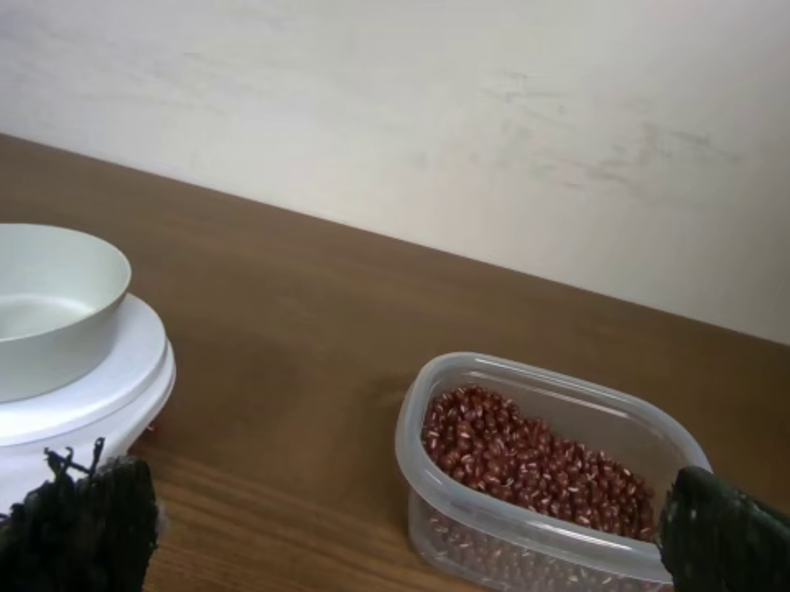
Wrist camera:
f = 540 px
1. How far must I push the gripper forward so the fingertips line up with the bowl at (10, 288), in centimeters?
roughly 21.6 cm
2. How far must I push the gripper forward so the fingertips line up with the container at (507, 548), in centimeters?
roughly 10.1 cm
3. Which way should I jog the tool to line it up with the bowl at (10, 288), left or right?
left
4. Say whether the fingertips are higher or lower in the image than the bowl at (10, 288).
lower
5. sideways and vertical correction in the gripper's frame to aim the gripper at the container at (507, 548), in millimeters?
right: 41 mm; down: 135 mm
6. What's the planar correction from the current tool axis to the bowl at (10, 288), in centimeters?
left: 24.4 cm; down: 5.7 cm
